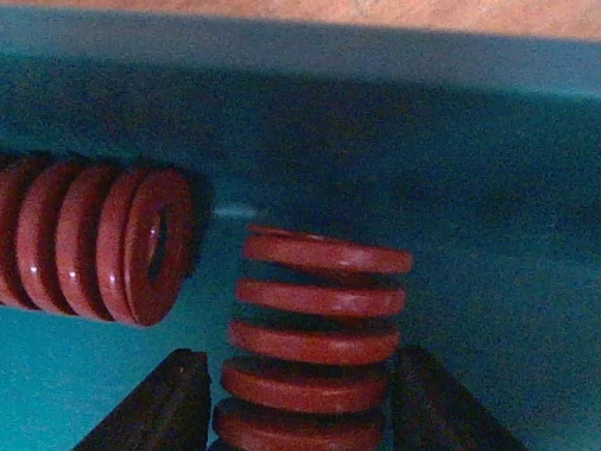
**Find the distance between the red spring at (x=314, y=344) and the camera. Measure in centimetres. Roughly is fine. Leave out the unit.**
8

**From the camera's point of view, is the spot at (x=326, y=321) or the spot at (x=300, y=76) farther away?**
spot at (x=326, y=321)

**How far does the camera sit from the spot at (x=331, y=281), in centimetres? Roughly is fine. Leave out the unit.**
9

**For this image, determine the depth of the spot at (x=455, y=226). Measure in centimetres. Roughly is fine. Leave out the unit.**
11

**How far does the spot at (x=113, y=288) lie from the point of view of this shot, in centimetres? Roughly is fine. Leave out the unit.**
9

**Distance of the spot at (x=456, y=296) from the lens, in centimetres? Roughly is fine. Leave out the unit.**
11

